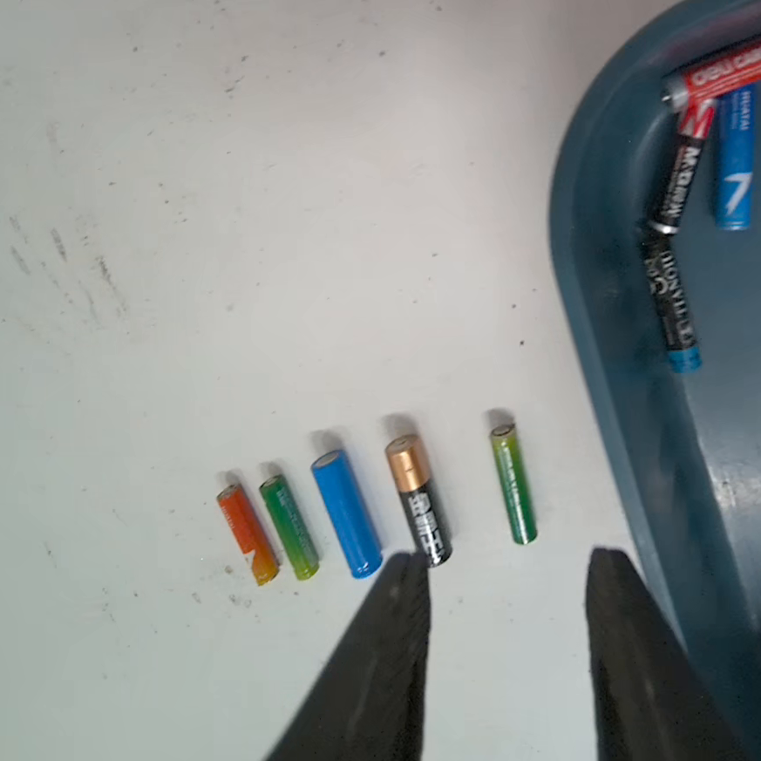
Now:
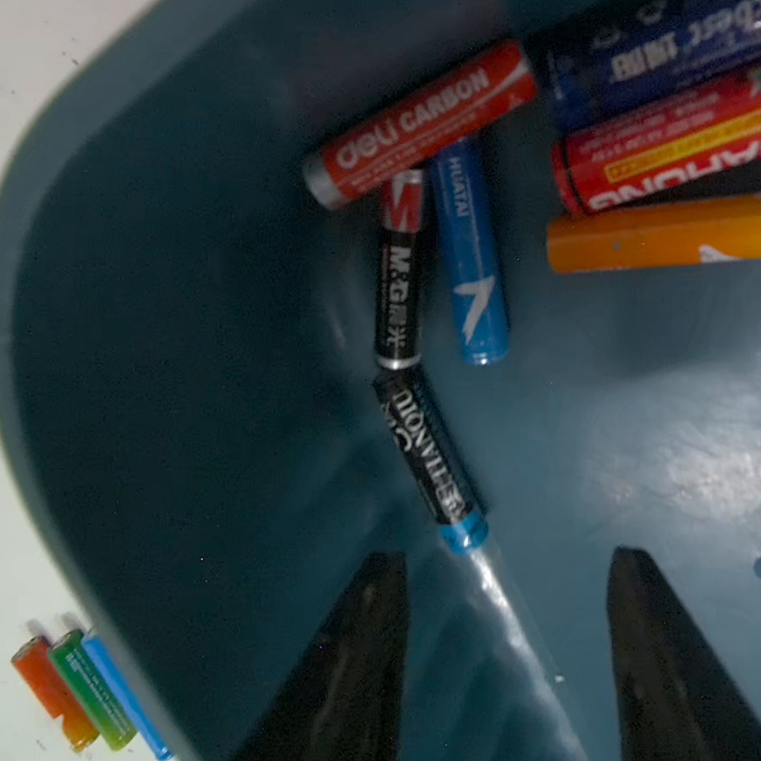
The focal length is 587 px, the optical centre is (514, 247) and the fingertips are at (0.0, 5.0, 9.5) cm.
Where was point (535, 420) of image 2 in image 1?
[751, 276]
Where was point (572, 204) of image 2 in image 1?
out of view
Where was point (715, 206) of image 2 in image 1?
out of view
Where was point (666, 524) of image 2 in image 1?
out of view
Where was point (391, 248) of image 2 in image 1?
[687, 148]
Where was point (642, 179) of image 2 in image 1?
out of view
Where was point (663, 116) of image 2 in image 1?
out of view
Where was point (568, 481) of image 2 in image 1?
out of view
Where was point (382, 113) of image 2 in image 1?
[722, 55]
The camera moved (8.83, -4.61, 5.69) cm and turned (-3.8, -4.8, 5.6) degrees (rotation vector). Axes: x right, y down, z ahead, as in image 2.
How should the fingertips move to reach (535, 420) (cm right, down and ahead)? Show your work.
Match in image 1: (751, 276)
Lens distortion: small
With the camera's turn undone = (751, 276) rotated by (3.8, 4.8, -5.6) degrees = (810, 211)
Disparity in x = 810 - 535 = 275 px
Pixels from centre = 810 - 514 = 296 px
Depth = (focal length * move right - pixels from centre * move ahead) / disparity = (587 * 8.83 - 296 * 5.69) / 275 = (5183.21 - 1684.24) / 275 = 3498.97 / 275 = 12.7 cm
Right of the camera ≈ 0.5 cm
Down from the camera ≈ 3.5 cm
Offset = (right, down, depth) - fingertips = (0.5, 3.5, 12.7) - (0.0, 5.0, 9.5) = (0.5, -1.5, 3.2) cm
Between the fingers? no
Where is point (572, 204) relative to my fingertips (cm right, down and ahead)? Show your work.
Match in image 1: out of view, so can't triangulate
Estimated depth ≈ 10.0 cm
Right of the camera = (x - centre x) * depth / focal length = (572 - 514) * 10.0 / 587 = 1.0 cm
Down from the camera = (y - centre y) * depth / focal length = (204 - 247) * 10.0 / 587 = -0.7 cm
Offset = (right, down, depth) - fingertips = (1.0, -0.7, 10.0) - (0.0, 5.0, 9.5) = (1.0, -5.7, 0.5) cm
Between the fingers? no
